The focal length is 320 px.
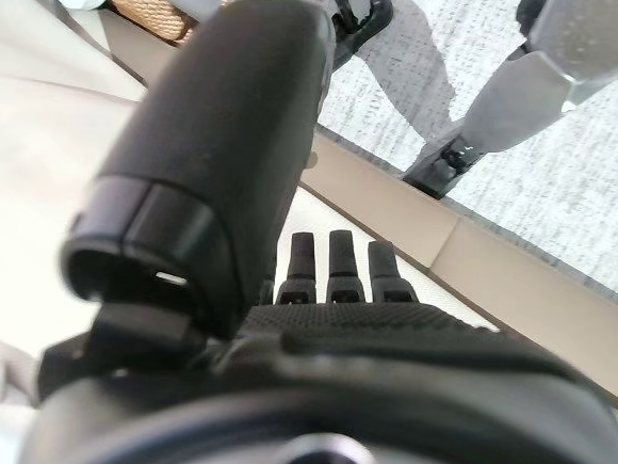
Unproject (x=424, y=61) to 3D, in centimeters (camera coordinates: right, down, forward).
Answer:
(20.0, -29.6, 56.0)

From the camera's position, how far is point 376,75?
1.896 ft

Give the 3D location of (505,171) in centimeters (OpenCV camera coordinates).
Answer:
(32.4, -10.1, 54.7)

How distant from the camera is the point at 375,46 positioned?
22.63 inches

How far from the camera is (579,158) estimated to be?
1.717 ft

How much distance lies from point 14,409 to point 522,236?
66.2cm

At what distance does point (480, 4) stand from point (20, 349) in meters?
0.757

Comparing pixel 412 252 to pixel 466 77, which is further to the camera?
pixel 466 77

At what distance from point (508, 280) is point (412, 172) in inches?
9.93

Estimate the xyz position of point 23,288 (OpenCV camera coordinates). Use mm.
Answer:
(-255, 51, 278)

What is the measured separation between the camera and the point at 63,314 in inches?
10.90

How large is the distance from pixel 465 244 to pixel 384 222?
92mm

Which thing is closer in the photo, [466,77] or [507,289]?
[507,289]

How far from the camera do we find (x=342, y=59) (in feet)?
1.893

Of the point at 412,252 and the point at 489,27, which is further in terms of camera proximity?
the point at 489,27

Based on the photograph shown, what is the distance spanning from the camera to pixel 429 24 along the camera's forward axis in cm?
55.3

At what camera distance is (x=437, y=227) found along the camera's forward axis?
0.371 meters

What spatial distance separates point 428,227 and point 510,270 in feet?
0.331

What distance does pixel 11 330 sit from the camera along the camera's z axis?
0.263 m

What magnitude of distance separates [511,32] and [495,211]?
29.2 centimetres

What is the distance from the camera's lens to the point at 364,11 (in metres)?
0.515
